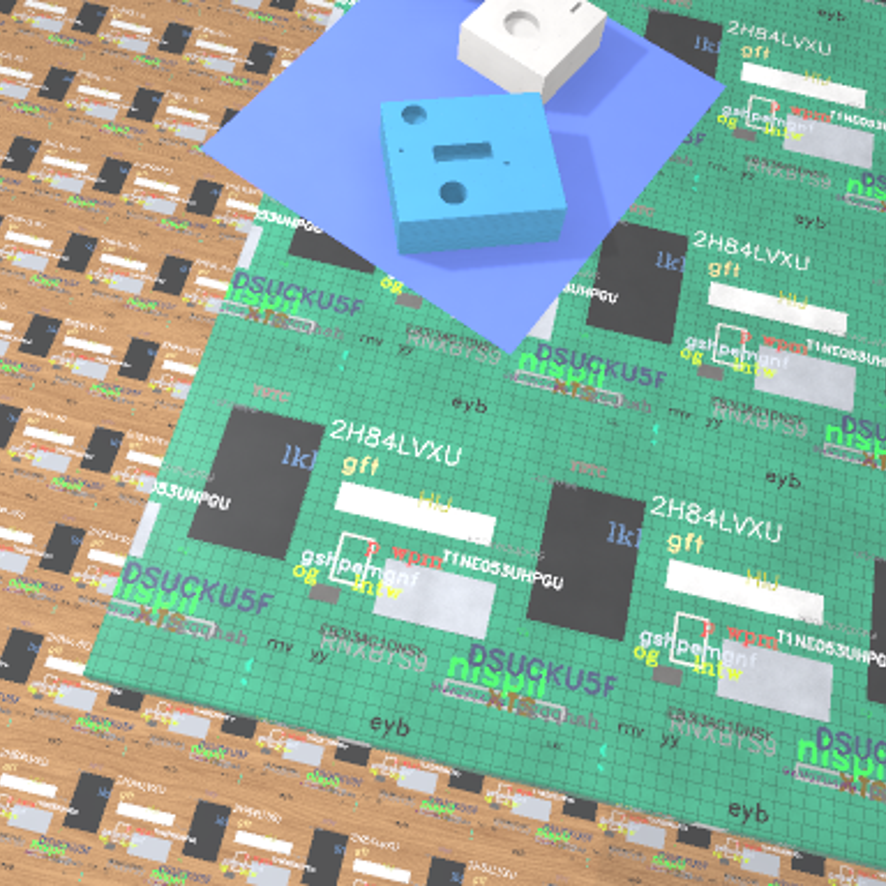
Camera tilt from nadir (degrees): 24
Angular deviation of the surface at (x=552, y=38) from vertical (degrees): 89
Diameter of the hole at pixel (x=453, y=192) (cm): 3
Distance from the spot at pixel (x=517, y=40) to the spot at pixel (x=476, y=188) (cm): 21
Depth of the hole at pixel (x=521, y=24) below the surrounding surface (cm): 1
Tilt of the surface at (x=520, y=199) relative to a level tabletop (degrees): 2
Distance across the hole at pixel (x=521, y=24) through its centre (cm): 4
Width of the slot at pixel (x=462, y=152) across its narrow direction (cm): 2
